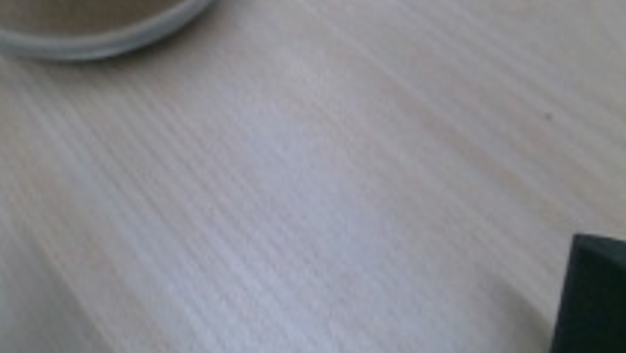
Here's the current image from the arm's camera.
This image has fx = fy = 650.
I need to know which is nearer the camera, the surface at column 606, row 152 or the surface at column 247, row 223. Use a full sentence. Looking at the surface at column 606, row 152 and the surface at column 247, row 223, the camera sits closer to the surface at column 247, row 223.
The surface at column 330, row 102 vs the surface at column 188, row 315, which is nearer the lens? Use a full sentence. Between the surface at column 330, row 102 and the surface at column 188, row 315, the one that comes first in depth is the surface at column 188, row 315.
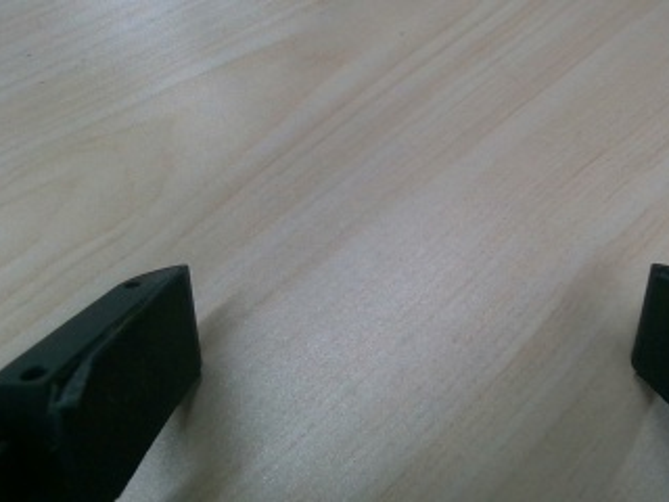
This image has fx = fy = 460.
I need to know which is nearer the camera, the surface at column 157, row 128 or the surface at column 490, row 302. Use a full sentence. Looking at the surface at column 157, row 128 and the surface at column 490, row 302, the camera sits closer to the surface at column 490, row 302.
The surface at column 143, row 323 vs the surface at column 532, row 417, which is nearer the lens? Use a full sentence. Between the surface at column 143, row 323 and the surface at column 532, row 417, the one that comes first in depth is the surface at column 143, row 323.
